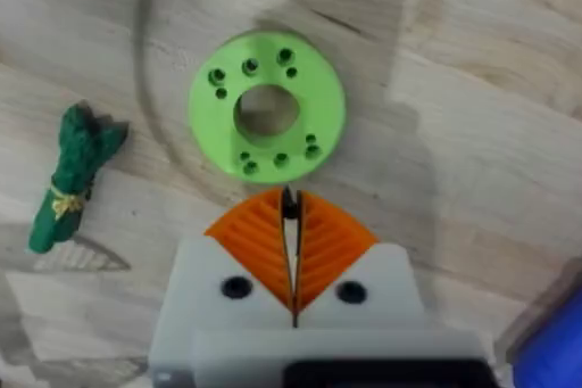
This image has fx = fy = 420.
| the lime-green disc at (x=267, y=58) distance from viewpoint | 21.8 centimetres |
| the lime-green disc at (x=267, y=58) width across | 8.5 centimetres |
